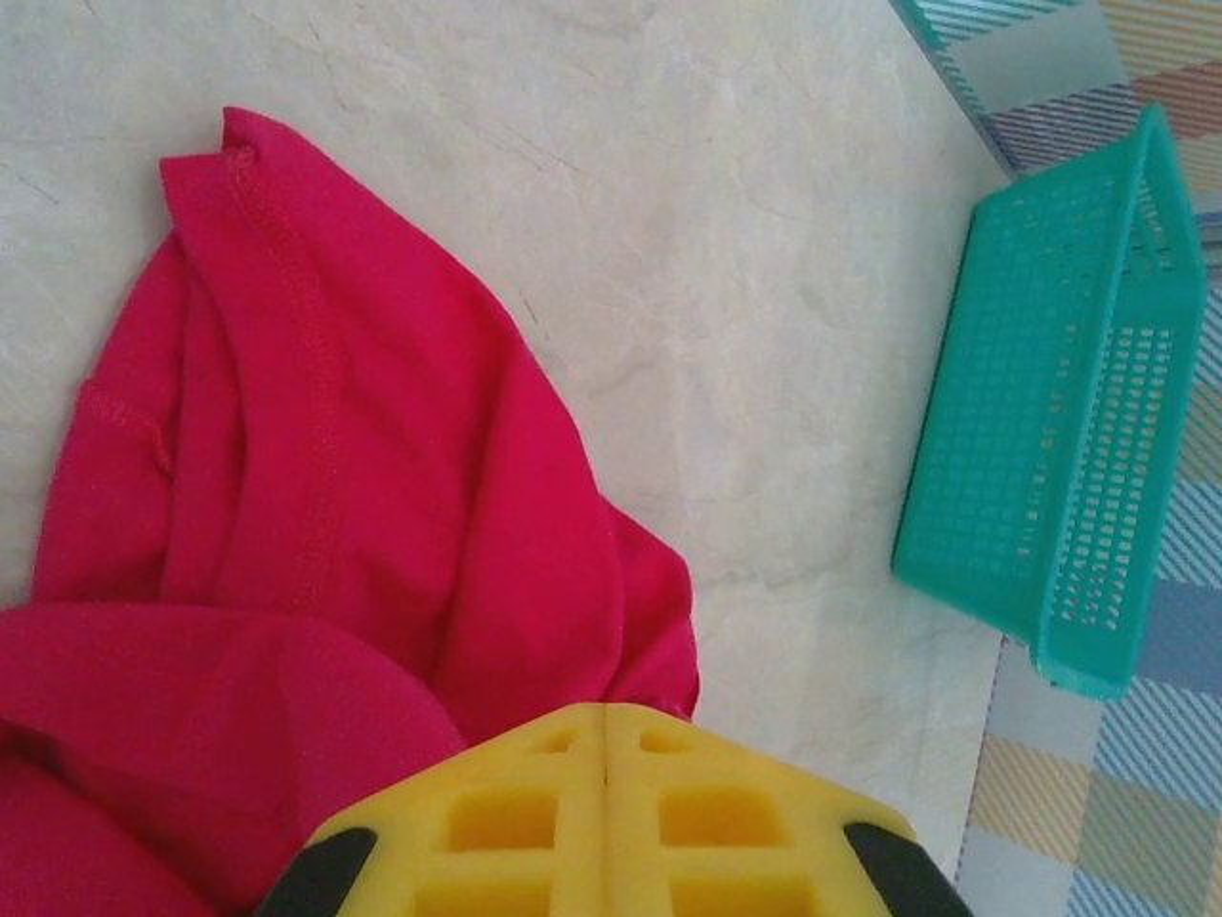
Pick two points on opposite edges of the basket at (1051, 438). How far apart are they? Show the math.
True size ~ 30.0 cm
Opposite edges: (1010, 633), (1108, 146)
Size in pixels = sqrt((1108 - 1010)**2 + (633 - 146)**2) = 497 px
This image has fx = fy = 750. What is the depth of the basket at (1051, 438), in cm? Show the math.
Distance from the camera = focal length * true size / size in pixels = 750 * 30.0 / 497 = 45.3 cm
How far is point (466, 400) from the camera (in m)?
0.230
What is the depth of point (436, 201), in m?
0.243
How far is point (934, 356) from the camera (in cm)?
51.1
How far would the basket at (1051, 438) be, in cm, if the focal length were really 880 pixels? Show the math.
Distance from the camera = focal length * true size / size in pixels = 880 * 30.0 / 497 = 53.1 cm
